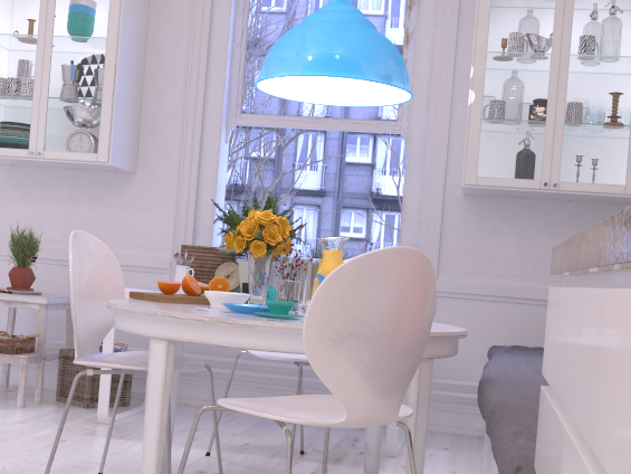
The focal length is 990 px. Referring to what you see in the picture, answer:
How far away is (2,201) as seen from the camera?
5622mm

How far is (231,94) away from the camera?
5561 mm

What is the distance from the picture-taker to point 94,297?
325 centimetres

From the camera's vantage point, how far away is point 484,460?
3943 mm

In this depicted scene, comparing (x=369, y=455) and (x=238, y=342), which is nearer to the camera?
(x=238, y=342)

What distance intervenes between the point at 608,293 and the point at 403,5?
476 centimetres

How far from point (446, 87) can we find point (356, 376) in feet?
10.8

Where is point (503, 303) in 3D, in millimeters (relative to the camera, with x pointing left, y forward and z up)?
(-967, 5128, -344)

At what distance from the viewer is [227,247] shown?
3.41 m

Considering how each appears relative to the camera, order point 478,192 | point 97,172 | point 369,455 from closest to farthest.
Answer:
point 369,455
point 478,192
point 97,172

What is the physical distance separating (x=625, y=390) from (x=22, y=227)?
206 inches

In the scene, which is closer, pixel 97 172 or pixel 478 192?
pixel 478 192

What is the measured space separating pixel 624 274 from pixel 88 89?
4.53 meters

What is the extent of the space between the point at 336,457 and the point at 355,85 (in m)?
1.54

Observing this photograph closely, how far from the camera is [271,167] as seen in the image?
8.80 m

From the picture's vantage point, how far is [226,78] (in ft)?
18.0

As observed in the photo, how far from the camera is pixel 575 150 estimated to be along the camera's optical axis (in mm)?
4722

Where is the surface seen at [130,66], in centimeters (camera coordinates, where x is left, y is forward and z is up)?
(99, 530, 91)

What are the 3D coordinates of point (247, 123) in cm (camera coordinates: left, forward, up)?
(38, 554, 63)

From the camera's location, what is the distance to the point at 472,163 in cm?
480

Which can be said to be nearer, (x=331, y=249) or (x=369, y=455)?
(x=331, y=249)

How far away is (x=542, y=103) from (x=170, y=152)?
2013 mm

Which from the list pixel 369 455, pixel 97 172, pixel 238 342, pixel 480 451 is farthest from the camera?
pixel 97 172
